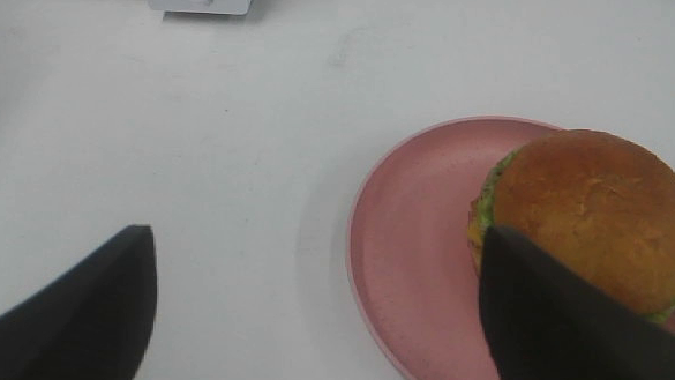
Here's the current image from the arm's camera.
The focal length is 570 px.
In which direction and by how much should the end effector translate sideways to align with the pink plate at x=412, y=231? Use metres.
right: 0.065
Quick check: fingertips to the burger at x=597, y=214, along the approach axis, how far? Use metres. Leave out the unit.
0.135
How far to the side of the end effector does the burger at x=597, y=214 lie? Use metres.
right: 0.133
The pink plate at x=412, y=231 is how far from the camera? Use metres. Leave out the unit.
0.376
